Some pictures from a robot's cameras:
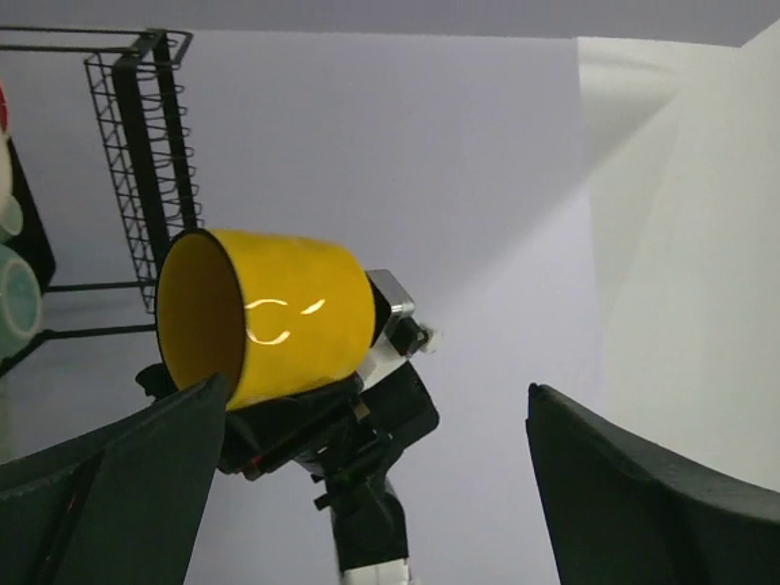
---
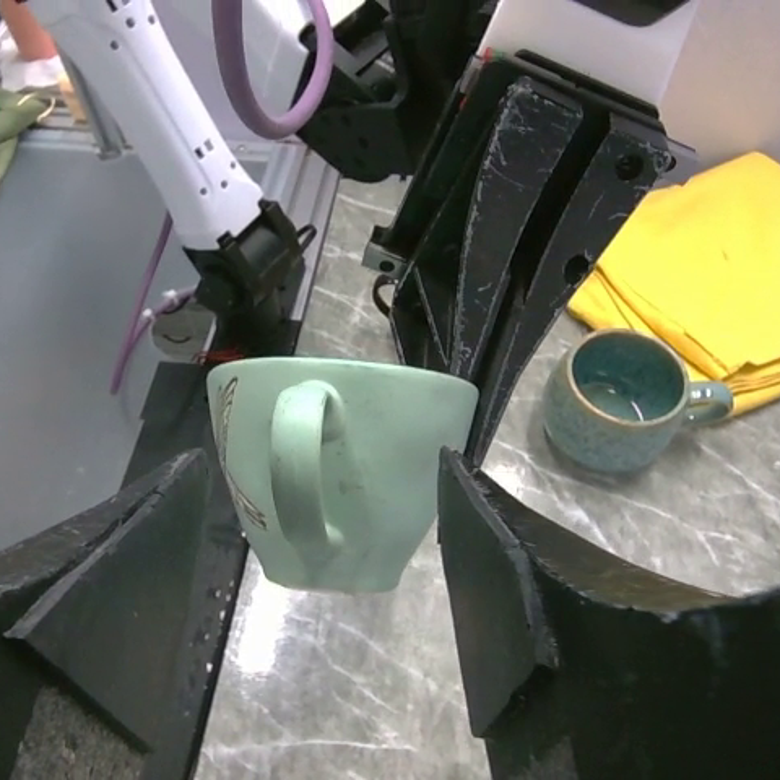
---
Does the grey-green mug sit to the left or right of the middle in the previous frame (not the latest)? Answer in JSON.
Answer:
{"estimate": "left"}
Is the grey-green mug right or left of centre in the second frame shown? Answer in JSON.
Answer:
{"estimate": "right"}
